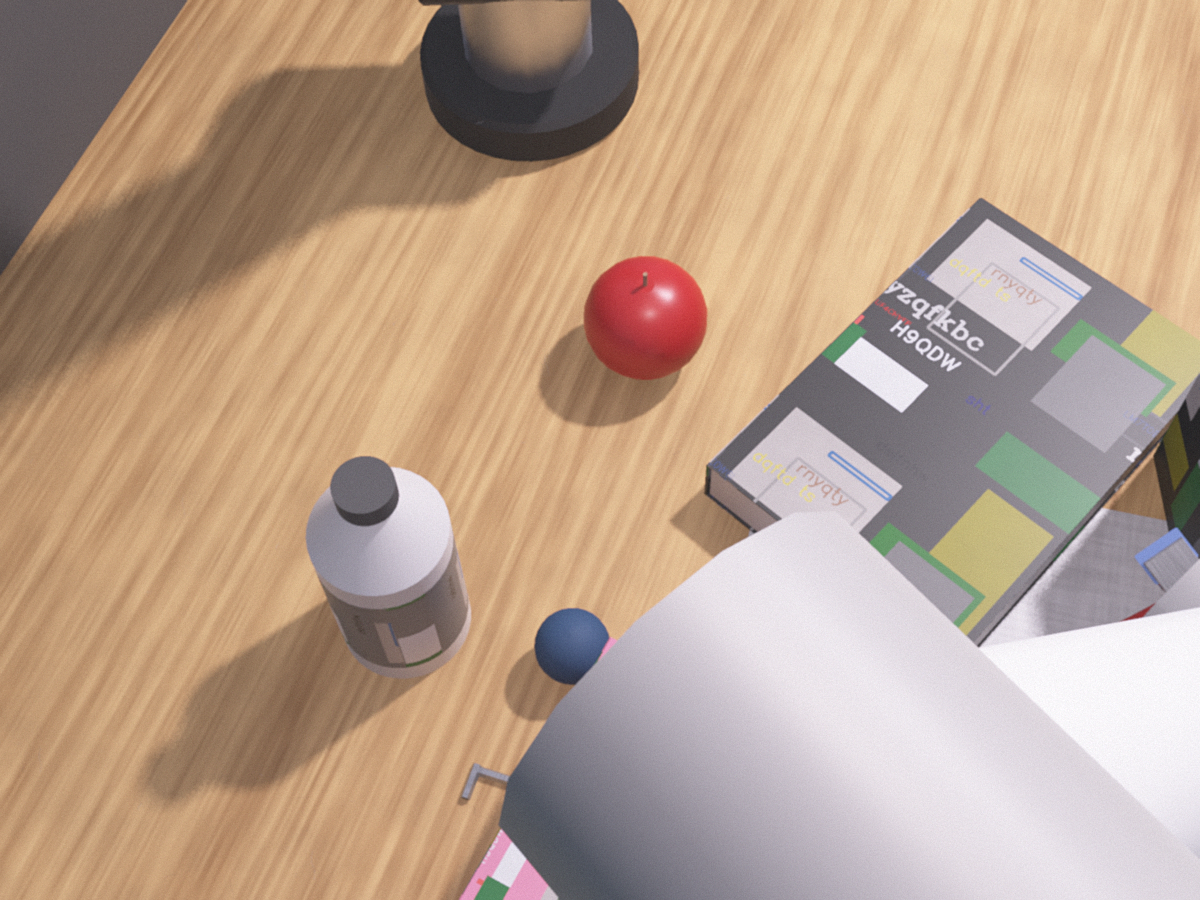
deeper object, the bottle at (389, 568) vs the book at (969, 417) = book
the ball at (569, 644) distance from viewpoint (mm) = 812
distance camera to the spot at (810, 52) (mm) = 1055
